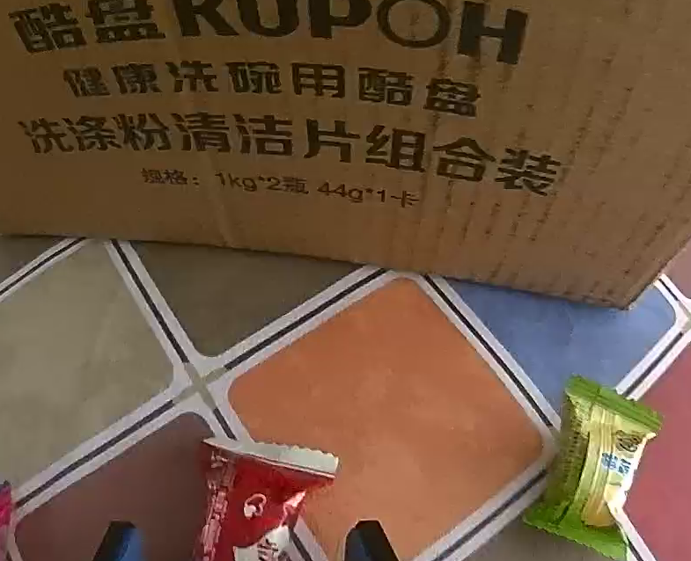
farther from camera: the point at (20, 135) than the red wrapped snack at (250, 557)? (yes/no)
Yes
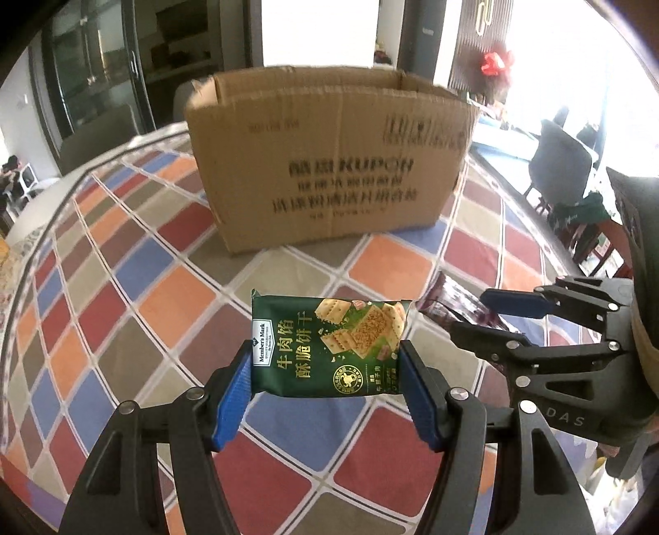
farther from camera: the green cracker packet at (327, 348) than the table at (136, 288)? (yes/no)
No
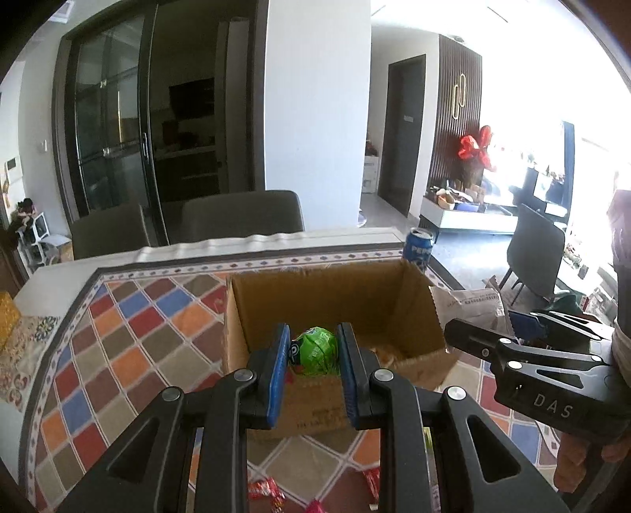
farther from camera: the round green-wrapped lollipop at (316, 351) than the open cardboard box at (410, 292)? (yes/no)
No
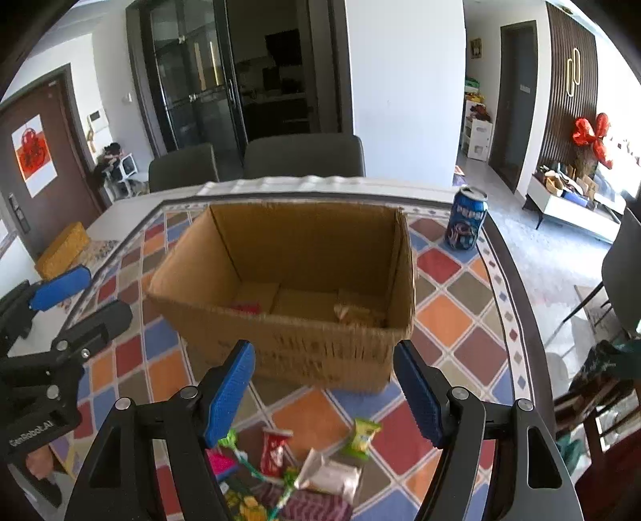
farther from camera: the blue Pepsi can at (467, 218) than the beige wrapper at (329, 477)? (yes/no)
Yes
